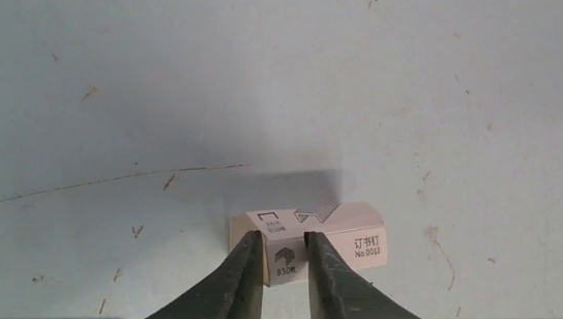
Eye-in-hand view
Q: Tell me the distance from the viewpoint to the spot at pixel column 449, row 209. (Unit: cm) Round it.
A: Roughly 23 cm.
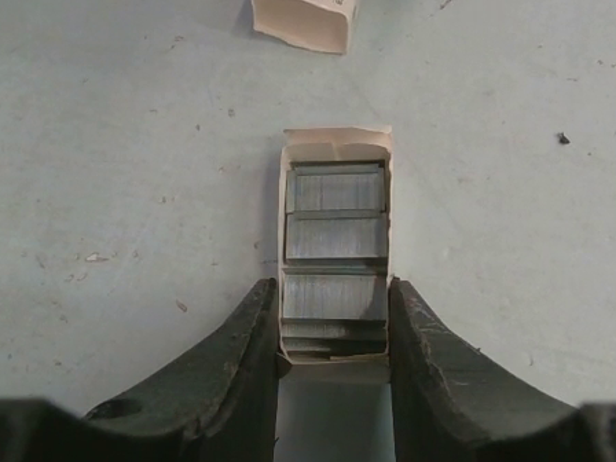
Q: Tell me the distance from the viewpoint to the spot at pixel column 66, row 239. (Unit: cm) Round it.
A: Roughly 17 cm.
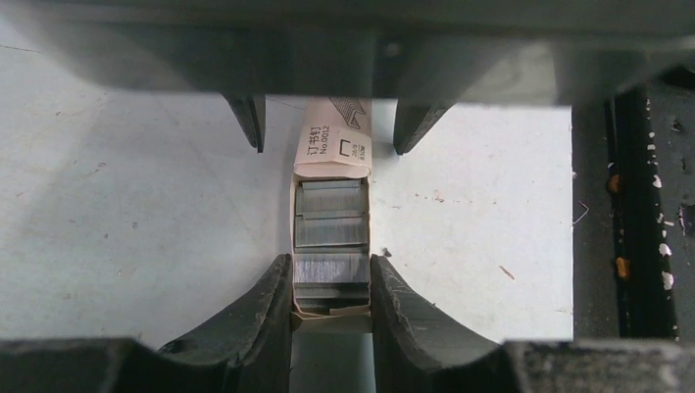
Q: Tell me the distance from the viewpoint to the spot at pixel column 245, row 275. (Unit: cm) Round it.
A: Roughly 15 cm.
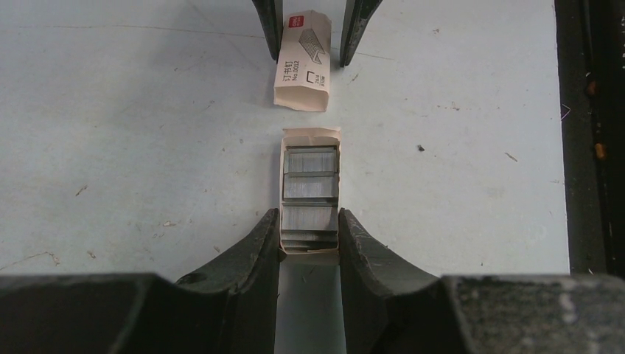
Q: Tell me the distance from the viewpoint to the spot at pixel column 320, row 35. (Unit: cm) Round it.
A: Roughly 18 cm.
